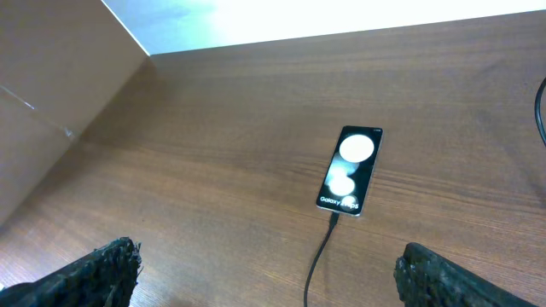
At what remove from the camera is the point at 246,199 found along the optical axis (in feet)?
1.637

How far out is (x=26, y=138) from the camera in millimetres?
777

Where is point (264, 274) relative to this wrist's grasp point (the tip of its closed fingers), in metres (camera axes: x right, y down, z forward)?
(-0.008, 0.144, 0.313)

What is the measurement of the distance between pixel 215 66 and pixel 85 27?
0.457m

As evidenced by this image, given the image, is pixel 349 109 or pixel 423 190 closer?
pixel 423 190

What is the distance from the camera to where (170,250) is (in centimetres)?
49.6

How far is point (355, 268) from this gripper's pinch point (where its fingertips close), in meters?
0.319

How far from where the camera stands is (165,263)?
48.3 cm

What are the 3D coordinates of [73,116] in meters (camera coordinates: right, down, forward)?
(-0.626, -0.116, 0.873)

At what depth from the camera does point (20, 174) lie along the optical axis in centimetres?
77.3

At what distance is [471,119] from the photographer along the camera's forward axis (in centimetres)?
43.1

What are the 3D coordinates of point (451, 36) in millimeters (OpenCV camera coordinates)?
(364, -234, 551)

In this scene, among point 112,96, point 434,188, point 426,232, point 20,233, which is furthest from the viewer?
point 112,96

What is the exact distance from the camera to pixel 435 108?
1.531 ft

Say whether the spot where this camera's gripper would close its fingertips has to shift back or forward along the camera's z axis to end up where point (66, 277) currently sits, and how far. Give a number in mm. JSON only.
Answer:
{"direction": "back", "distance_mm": 30}

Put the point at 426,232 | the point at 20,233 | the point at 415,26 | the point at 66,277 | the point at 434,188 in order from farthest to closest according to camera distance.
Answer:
the point at 20,233, the point at 415,26, the point at 434,188, the point at 426,232, the point at 66,277

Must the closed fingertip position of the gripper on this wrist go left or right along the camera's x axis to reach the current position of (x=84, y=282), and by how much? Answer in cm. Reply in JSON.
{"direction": "left", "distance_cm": 4.7}

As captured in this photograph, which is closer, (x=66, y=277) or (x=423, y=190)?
(x=66, y=277)

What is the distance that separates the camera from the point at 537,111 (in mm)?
394

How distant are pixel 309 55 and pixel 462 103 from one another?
36.2 centimetres

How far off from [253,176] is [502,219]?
1.216ft

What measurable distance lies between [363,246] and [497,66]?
0.394m

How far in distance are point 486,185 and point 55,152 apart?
1.060 metres

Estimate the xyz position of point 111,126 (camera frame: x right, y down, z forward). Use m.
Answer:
(-0.493, -0.081, 0.852)

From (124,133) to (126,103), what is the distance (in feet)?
0.523

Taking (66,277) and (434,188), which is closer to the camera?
(66,277)

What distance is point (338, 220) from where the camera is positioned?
0.415m
